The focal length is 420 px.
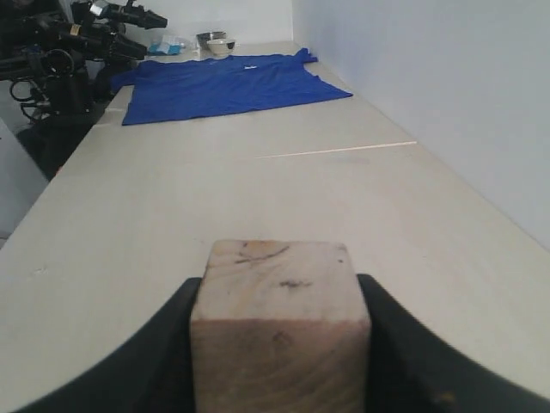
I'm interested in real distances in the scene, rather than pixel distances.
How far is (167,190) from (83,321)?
0.294 meters

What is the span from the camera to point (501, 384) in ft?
0.215

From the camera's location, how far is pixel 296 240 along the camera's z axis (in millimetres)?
566

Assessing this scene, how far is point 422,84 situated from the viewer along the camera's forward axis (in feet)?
2.613

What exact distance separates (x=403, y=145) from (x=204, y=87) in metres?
0.719

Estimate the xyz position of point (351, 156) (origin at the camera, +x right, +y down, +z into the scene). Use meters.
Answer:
(0.146, -0.064, 0.796)

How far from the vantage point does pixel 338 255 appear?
4.57 inches

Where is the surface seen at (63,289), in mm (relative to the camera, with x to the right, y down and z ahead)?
(-247, 117, 503)

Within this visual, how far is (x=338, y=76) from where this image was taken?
4.331 ft

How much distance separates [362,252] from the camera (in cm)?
53.5

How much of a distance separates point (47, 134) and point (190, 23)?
1.072 metres

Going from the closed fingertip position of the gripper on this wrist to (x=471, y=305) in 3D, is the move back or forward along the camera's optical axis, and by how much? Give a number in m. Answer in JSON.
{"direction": "forward", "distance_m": 0.327}

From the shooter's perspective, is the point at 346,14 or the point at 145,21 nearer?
the point at 346,14

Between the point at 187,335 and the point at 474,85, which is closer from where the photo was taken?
the point at 187,335

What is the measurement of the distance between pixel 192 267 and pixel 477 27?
52.1 centimetres

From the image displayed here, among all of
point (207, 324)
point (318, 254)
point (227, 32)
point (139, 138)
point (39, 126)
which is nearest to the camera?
point (207, 324)

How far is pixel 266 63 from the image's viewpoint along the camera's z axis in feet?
5.159

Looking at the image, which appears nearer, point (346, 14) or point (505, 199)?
point (505, 199)

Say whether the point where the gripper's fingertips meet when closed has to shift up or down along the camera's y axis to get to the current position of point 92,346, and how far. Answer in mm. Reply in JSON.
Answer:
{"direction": "down", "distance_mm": 121}

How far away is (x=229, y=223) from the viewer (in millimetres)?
612

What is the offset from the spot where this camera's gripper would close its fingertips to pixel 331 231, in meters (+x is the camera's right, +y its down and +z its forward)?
(0.078, 0.023, 0.459)

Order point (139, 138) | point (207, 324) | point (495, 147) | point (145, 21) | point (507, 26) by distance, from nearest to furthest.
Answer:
1. point (207, 324)
2. point (507, 26)
3. point (495, 147)
4. point (139, 138)
5. point (145, 21)

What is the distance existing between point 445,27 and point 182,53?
4.808 ft

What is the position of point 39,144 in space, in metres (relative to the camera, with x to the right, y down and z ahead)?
(-0.661, -0.130, 1.207)

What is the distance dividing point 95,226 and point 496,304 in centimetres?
52.6

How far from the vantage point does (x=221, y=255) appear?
11.8cm

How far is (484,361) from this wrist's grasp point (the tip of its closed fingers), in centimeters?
34.6
